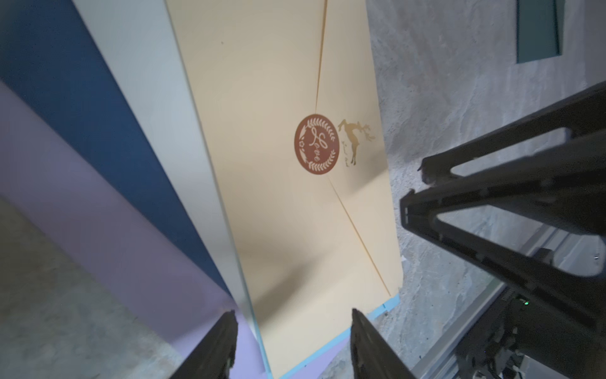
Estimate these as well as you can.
Query: What is the forward (approach-axis) distance from the jaw tips to the cream envelope at (278, 58)? Use a full sentence.
Result: The forward offset of the cream envelope at (278, 58) from the gripper's fingertips along the approach axis is 65 millimeters.
Query: What is the projected distance from the fingertips to the round seal at (316, 137) along the approach direction? Use a full sentence.
Result: Along the tool axis, the round seal at (316, 137) sits beyond the tool tip by 63 millimeters.
Query: Side of the round seal at (316, 137) with respect to the end effector: left or right? Use a full sentence.
Result: To center on the round seal at (316, 137), the arm must translate right.
